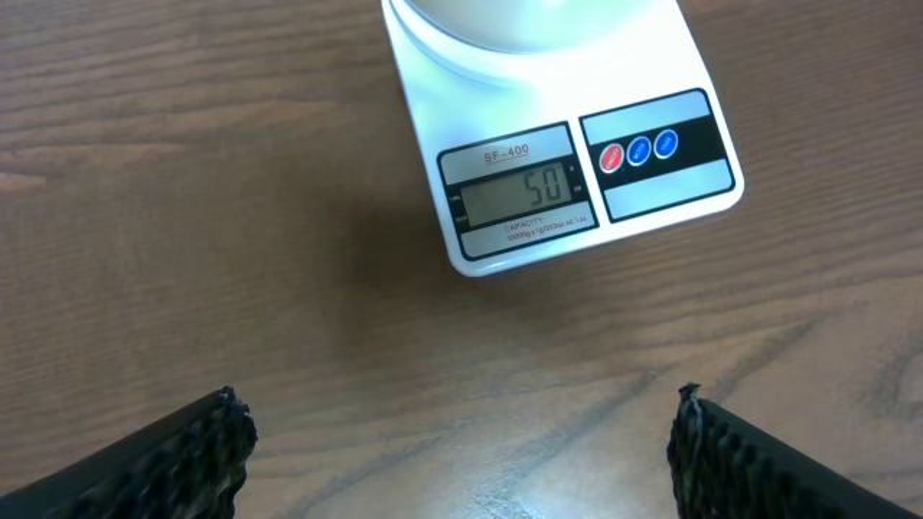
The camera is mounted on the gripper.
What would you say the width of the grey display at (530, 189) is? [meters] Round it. About 0.02 m
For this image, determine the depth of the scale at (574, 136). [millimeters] About 230 mm
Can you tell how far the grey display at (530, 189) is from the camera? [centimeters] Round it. About 23 cm
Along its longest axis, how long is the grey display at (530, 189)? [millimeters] About 51 mm
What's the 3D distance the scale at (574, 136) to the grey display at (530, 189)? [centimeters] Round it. About 4 cm
